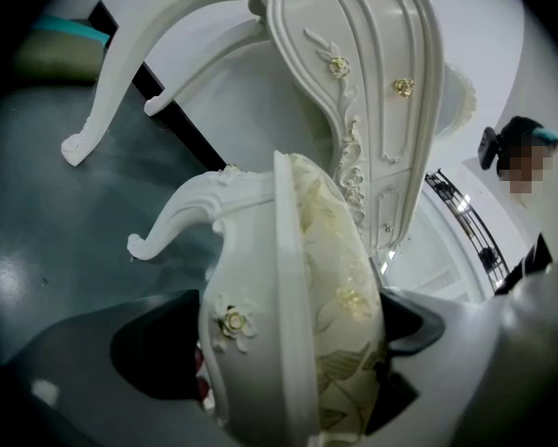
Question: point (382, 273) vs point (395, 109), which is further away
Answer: point (382, 273)

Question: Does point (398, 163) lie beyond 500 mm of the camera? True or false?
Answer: false

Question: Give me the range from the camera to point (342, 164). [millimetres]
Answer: 242 mm

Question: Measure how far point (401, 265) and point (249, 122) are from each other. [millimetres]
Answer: 5417 mm

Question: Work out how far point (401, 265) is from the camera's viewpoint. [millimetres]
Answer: 3593 mm

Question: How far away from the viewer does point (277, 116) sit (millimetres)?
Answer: 487 mm

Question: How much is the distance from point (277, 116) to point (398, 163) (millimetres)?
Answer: 473 mm

